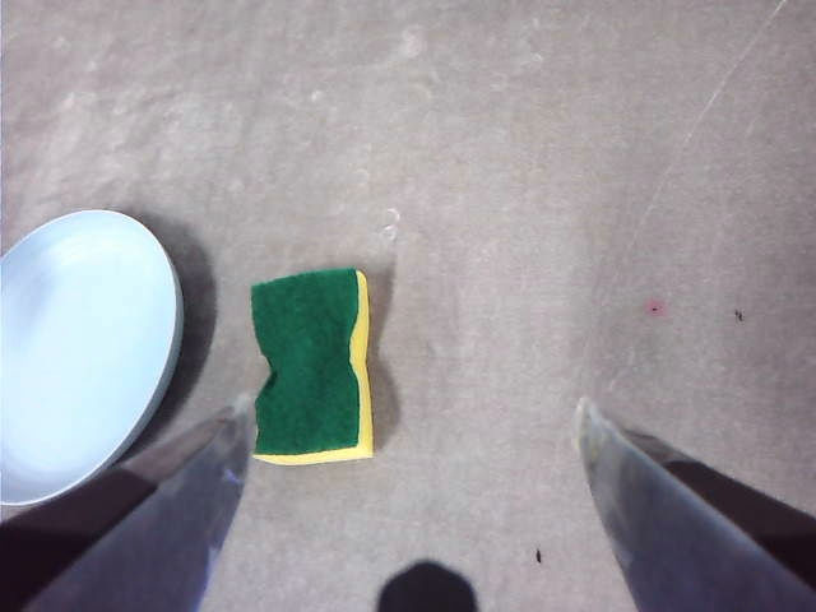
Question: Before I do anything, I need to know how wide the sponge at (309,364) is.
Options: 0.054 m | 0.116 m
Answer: 0.054 m

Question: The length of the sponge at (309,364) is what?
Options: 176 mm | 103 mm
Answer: 103 mm

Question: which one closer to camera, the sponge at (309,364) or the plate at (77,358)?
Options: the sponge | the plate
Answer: the sponge

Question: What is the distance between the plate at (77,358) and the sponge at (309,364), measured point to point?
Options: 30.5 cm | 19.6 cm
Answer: 19.6 cm

